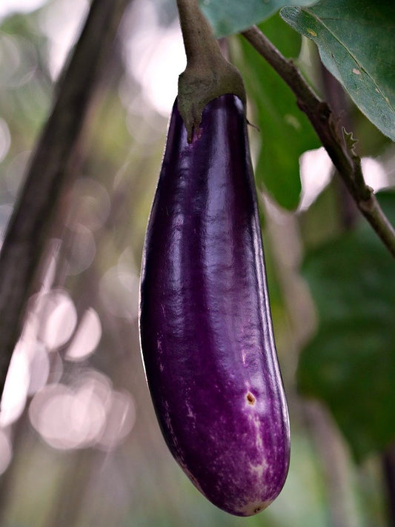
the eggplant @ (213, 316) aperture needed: 58 millimetres.
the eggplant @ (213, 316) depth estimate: 505 millimetres.
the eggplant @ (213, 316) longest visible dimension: 180 millimetres.
